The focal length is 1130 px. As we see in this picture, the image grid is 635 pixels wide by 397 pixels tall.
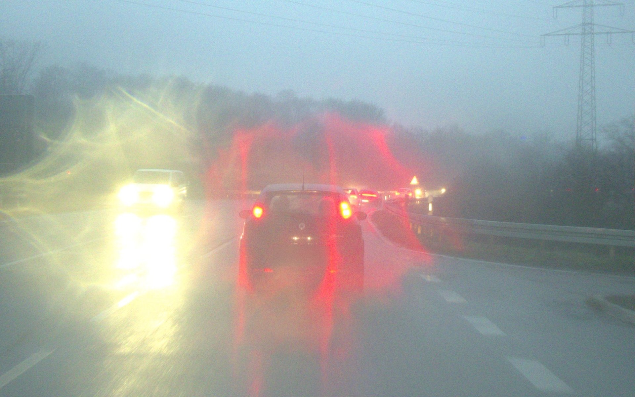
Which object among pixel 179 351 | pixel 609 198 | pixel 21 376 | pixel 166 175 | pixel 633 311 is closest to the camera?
pixel 21 376

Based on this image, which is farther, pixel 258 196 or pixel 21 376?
pixel 258 196

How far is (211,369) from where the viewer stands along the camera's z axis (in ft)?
29.6

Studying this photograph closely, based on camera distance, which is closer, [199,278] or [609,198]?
[199,278]

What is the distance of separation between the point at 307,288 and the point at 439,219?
1580cm

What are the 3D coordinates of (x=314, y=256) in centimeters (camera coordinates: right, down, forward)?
(-1, 75, 1370)

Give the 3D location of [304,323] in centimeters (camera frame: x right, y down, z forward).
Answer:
(-13, 154, 1371)

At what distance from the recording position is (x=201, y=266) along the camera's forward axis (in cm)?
1383

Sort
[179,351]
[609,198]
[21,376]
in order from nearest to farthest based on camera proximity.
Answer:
[21,376]
[179,351]
[609,198]

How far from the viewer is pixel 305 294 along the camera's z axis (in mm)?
13662

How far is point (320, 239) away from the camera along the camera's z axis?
45.0 feet

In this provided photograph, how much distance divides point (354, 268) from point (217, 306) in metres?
1.71

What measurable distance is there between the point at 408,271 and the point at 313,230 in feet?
4.10

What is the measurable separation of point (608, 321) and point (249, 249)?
4365 millimetres

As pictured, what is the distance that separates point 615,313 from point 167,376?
685 cm

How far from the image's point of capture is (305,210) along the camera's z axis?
45.1ft

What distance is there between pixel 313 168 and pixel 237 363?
4888mm

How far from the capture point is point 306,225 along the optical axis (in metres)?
13.7

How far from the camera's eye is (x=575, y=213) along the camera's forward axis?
2845 centimetres

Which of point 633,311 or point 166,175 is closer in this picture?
point 633,311

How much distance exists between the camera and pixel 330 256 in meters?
13.7

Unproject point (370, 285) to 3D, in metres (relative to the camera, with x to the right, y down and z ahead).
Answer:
(0.67, 1.09, 13.74)

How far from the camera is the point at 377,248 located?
13.7 m
